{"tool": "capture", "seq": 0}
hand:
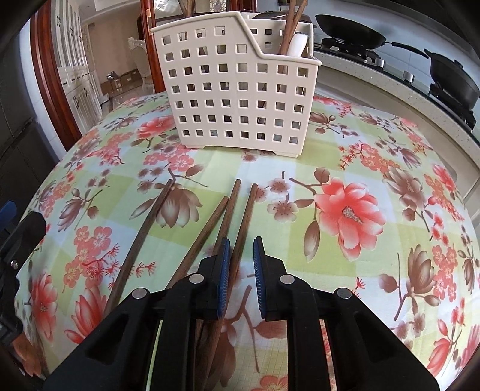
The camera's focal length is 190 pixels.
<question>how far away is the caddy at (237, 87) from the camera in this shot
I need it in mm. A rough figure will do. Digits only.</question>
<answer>144</answer>
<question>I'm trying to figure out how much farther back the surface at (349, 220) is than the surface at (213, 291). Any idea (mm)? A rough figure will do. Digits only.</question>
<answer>71</answer>
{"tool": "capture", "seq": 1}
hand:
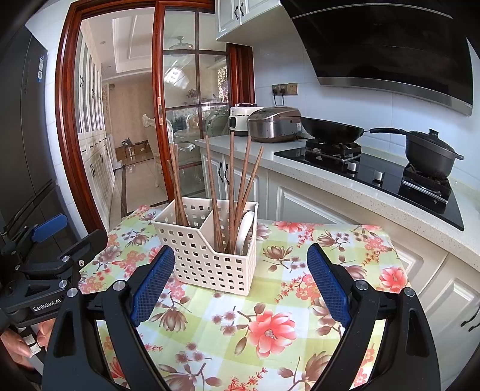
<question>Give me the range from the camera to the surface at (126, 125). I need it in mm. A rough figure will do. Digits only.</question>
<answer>4501</answer>
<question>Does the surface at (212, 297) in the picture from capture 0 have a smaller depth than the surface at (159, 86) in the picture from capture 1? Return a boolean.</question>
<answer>true</answer>
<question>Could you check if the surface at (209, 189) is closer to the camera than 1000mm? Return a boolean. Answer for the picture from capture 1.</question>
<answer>false</answer>
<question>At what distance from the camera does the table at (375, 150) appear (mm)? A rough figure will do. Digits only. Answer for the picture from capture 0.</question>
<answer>210</answer>
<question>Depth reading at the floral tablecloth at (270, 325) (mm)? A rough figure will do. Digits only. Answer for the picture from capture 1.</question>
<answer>242</answer>
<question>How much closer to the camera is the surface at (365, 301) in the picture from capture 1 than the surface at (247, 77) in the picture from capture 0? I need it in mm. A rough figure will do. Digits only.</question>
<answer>74</answer>
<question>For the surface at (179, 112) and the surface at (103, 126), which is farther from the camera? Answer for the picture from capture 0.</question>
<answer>surface at (103, 126)</answer>
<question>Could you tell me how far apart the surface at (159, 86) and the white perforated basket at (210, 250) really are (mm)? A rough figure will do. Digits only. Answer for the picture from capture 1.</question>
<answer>1351</answer>
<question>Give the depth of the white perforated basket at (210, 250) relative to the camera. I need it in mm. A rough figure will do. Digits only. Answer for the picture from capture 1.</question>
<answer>249</answer>
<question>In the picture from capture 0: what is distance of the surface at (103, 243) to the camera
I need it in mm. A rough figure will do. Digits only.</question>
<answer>135</answer>
